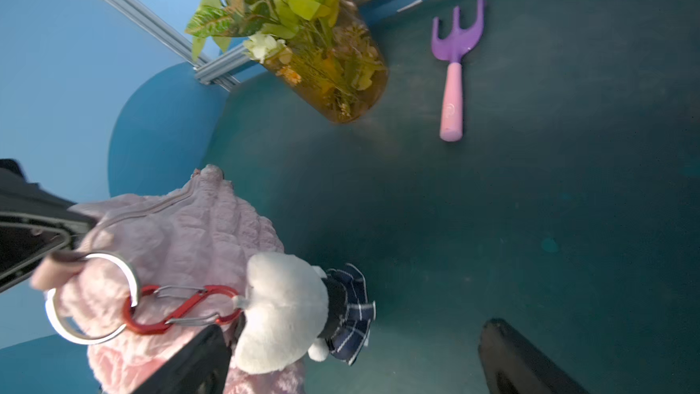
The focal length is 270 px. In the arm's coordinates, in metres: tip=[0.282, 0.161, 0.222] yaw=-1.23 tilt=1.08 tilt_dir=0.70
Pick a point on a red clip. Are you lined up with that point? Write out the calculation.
Red clip: at (146, 329)
Going straight down, the gripper lands at: (475, 346)
Offset right in the picture: about -0.135 m
Offset up in the picture: about 0.005 m
Picture right, in the arm's axes = (cos(yaw), sin(yaw)) = (cos(-1.23), sin(-1.23)) = (0.334, -0.942)
Picture up, in the arm's axes = (-sin(yaw), cos(yaw)) = (0.942, 0.334)
Move = offset right * picture right + offset up * picture up = -0.135 * (0.334, -0.942) + 0.005 * (0.942, 0.334) = (-0.040, 0.129) m
Goal = tip + move = (0.282, 0.161) + (-0.040, 0.129) = (0.242, 0.290) m
Length of the move = sqrt((-0.040)^2 + 0.129^2) = 0.135 m
Lined up (within 0.02 m)? 0.135 >= 0.02, so no
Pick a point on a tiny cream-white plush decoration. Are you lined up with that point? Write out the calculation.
Tiny cream-white plush decoration: at (284, 304)
Going straight down, the gripper lands at: (475, 346)
Offset right in the picture: about -0.081 m
Offset up in the picture: about 0.021 m
Picture right, in the arm's axes = (cos(yaw), sin(yaw)) = (cos(-1.23), sin(-1.23)) = (0.334, -0.942)
Picture up, in the arm's axes = (-sin(yaw), cos(yaw)) = (0.942, 0.334)
Move = offset right * picture right + offset up * picture up = -0.081 * (0.334, -0.942) + 0.021 * (0.942, 0.334) = (-0.007, 0.083) m
Goal = tip + move = (0.282, 0.161) + (-0.007, 0.083) = (0.275, 0.244) m
Length of the move = sqrt((-0.007)^2 + 0.083^2) = 0.083 m
Lined up (within 0.02 m)? 0.083 >= 0.02, so no
